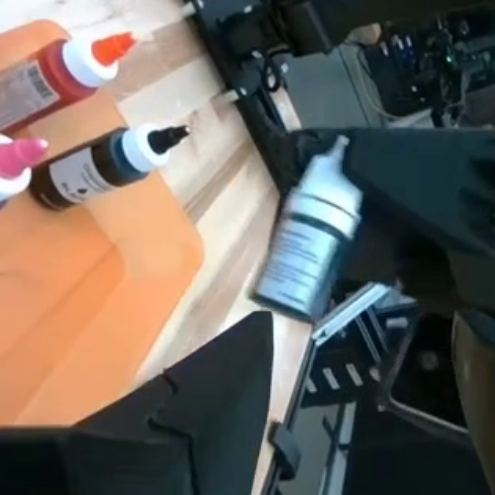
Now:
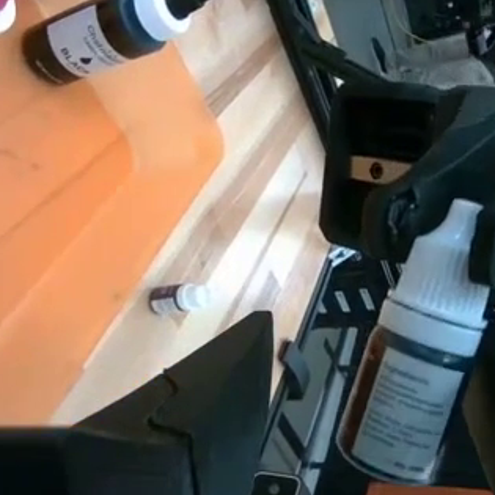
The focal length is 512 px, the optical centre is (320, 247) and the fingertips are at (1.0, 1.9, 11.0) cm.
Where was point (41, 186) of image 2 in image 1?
[45, 298]
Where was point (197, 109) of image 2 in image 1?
[179, 218]
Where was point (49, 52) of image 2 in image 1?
[51, 186]
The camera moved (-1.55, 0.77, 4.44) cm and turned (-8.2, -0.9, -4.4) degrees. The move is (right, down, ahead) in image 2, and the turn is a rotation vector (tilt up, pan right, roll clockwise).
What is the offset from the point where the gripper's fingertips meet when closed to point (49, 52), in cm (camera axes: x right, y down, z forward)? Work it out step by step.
In image 1: (51, 186)
Lens distortion: small
Without the rotation = (51, 186) rotated by (8.2, 0.9, 4.4) degrees = (62, 90)
Disparity in y = 90 - 52 = 38 px
Pixels from centre = 90 - 247 = -157 px
Depth = (focal length * move down - pixels from centre * move ahead) / disparity = (512 * 0.77 - (-157) * 4.44) / 38 = (394.24 - (-697.08)) / 38 = 1091.32 / 38 = 28.7 cm
Right of the camera ~ -15.4 cm
Down from the camera ~ -11.1 cm
Offset = (right, down, depth) - fingertips = (-15.4, -11.1, 28.7) - (1.0, 1.9, 11.0) = (-16.4, -13.0, 17.7) cm
Between the fingers? no
